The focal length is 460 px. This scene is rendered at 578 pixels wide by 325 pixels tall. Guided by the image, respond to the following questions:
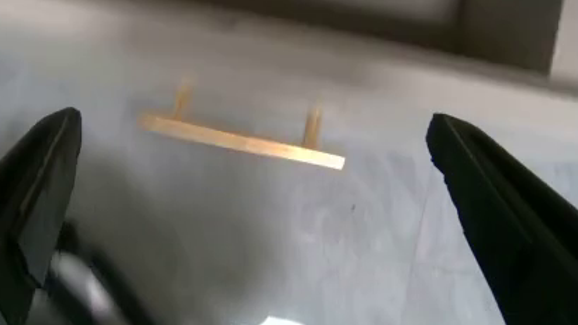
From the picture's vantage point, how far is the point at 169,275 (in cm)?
70.2

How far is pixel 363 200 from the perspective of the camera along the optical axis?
684 millimetres

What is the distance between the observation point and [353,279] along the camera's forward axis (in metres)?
0.70

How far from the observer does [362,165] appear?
67.9 cm

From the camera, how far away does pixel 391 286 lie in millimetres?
705

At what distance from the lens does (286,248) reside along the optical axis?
2.275 feet

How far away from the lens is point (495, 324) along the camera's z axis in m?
0.72

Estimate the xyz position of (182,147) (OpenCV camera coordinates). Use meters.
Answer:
(-0.161, -0.023, 0.673)

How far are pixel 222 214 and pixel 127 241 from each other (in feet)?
0.51

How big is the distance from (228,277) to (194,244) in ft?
0.24

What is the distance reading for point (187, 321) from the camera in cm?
71.3

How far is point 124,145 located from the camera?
671 millimetres

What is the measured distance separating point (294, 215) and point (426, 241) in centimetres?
19.0

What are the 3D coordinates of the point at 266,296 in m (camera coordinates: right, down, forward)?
(-0.037, 0.200, 0.703)

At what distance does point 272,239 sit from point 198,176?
144 mm

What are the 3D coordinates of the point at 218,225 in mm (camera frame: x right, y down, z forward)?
(-108, 96, 695)

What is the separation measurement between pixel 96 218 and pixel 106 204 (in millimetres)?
28

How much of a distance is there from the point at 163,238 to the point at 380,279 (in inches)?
12.86
